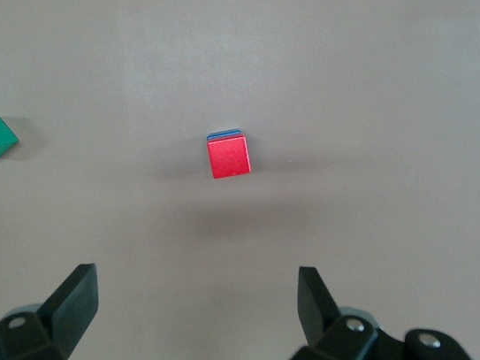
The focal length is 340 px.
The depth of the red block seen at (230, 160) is 44.5 centimetres.
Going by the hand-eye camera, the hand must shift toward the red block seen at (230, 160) up.
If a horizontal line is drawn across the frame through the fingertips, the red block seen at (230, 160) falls above it.
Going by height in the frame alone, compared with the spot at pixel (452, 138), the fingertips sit lower.
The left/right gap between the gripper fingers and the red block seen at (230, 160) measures 2.3 centimetres to the right.
